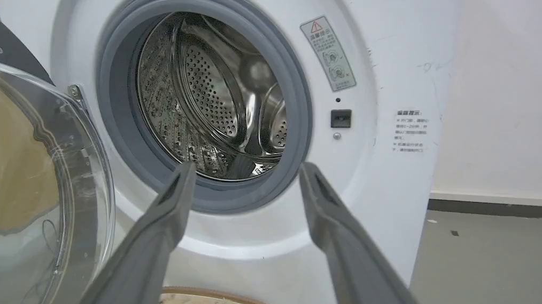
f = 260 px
How far is the machine at pixel (x=381, y=45) from where the picture was taken? 261 mm
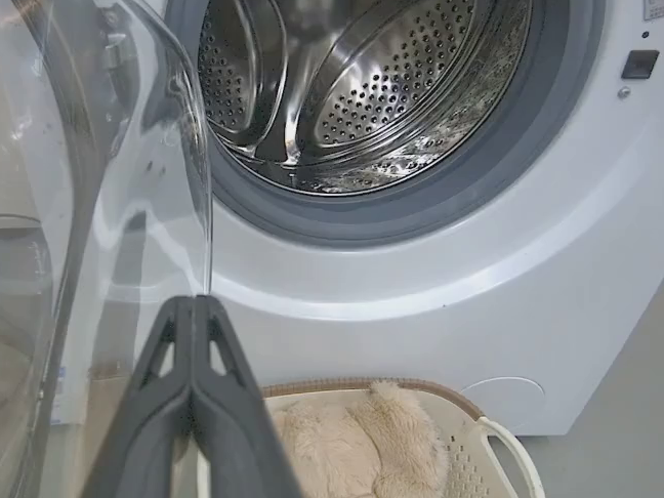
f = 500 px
How far is the point at (x=492, y=123) from where the picture was taken? 506 mm
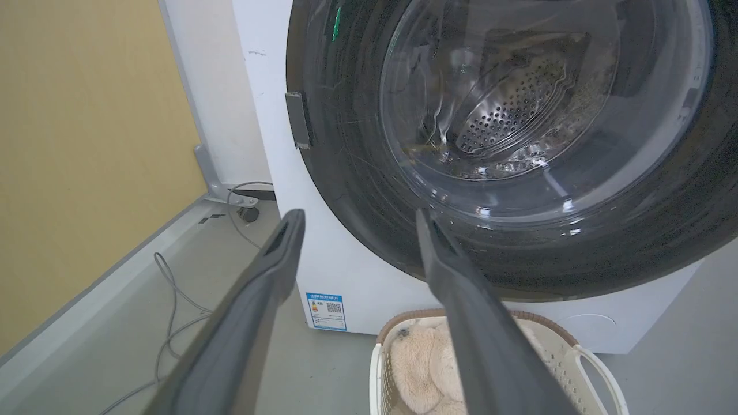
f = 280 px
How far is the washing machine door at pixel (x=519, y=254) from where the picture was taken? 370 mm
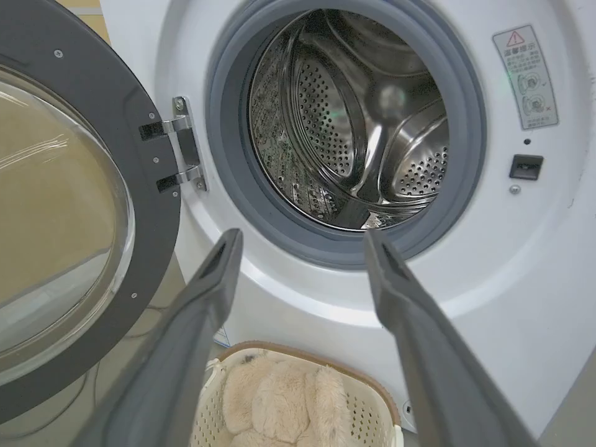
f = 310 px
How far is the door at pixel (x=112, y=87) from where the picture was taken? 342 mm
